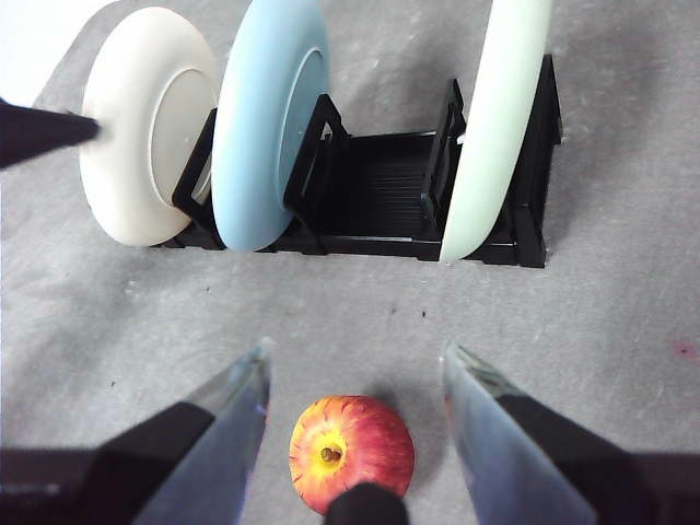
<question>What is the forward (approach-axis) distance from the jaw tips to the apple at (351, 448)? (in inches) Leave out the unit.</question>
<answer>3.9</answer>
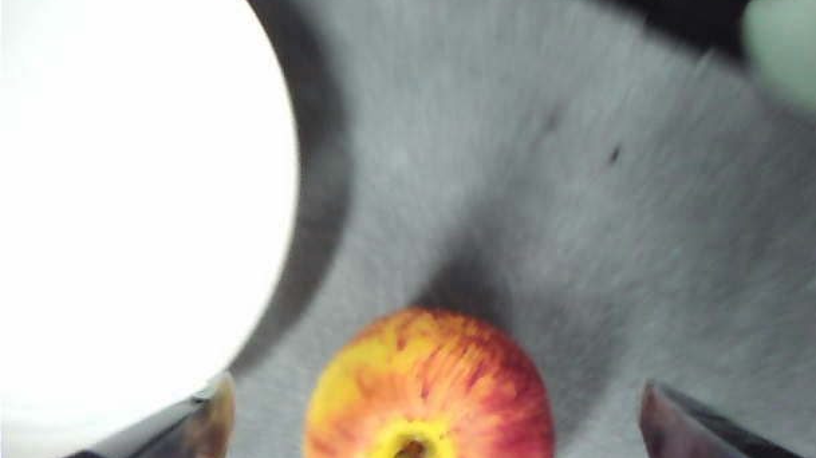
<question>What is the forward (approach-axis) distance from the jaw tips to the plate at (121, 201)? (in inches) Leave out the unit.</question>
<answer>3.9</answer>
